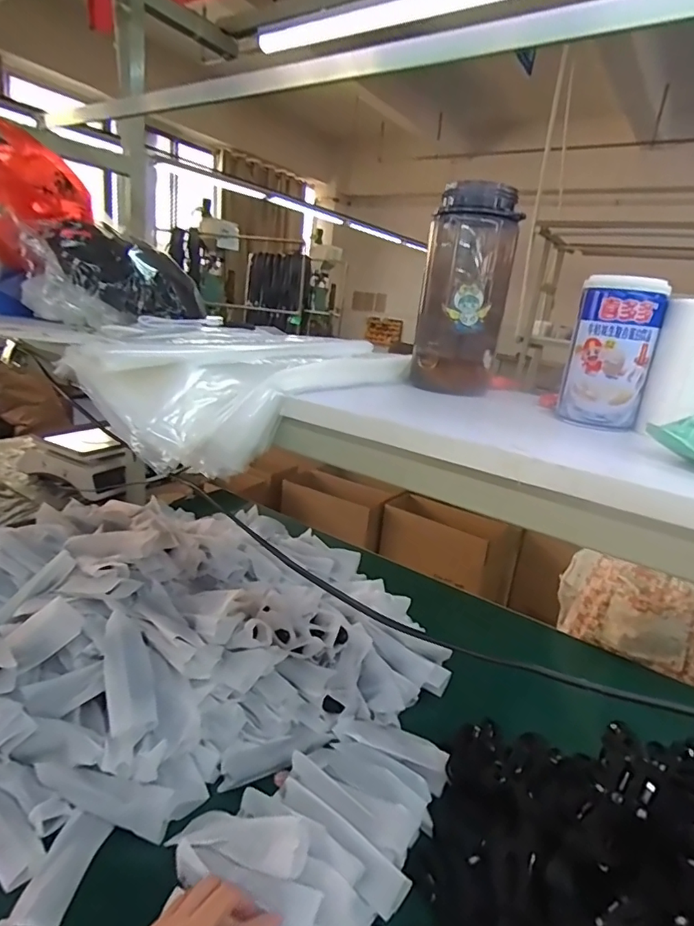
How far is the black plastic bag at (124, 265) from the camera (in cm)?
78.5
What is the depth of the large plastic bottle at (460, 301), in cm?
53.8
